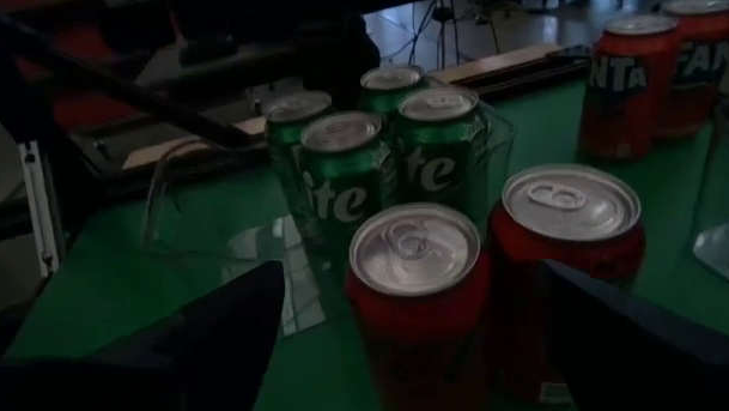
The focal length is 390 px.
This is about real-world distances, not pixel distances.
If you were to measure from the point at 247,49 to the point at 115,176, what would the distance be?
40.8 cm

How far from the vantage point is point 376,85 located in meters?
0.308

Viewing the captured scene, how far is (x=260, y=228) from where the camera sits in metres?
0.407

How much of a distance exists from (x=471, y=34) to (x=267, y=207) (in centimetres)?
363.7

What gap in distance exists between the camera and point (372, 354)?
169 millimetres

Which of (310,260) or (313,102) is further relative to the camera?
(310,260)

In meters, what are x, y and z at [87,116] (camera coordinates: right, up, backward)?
(-1.670, 0.535, -2.323)

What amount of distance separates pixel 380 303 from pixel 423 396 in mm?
61

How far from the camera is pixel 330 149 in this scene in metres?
0.239

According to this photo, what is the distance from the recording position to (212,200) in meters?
0.470

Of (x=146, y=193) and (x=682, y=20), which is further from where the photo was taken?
(x=146, y=193)

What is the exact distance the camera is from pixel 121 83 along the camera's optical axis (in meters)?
0.430

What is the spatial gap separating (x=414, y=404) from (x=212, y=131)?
0.406 meters

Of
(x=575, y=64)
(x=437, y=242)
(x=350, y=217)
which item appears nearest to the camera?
(x=437, y=242)

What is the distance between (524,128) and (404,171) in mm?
279

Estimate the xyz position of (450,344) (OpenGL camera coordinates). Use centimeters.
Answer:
(3.4, -5.4, -15.1)

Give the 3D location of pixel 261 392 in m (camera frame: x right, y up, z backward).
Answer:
(-0.069, -0.125, -0.258)

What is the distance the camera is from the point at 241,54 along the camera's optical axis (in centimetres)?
79.0

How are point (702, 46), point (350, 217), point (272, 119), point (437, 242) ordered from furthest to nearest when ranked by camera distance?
point (702, 46)
point (272, 119)
point (350, 217)
point (437, 242)

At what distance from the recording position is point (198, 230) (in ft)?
1.388

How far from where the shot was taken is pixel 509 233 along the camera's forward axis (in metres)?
0.167

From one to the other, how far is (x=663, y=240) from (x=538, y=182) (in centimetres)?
19.7

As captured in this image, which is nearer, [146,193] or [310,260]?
[310,260]
